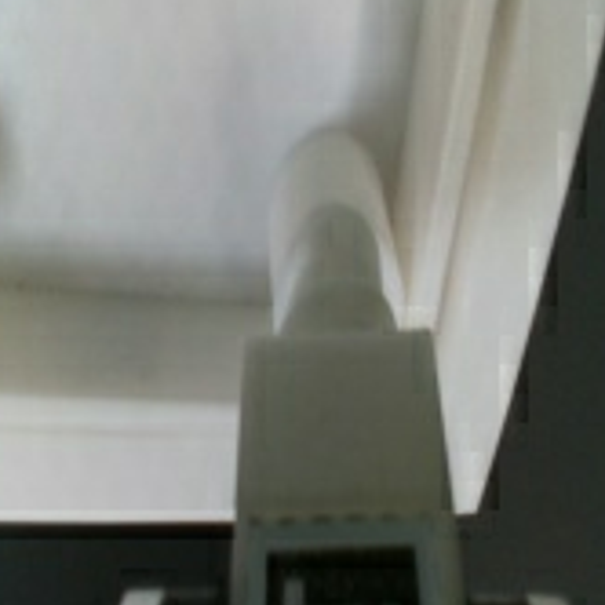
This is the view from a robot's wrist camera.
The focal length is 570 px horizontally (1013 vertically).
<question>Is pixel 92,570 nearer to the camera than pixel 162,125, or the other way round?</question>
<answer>pixel 162,125</answer>
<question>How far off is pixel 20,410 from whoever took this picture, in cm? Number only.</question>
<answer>15.4</answer>
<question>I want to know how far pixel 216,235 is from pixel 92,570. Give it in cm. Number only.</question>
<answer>9.8</answer>
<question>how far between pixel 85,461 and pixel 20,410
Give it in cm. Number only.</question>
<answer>1.8</answer>
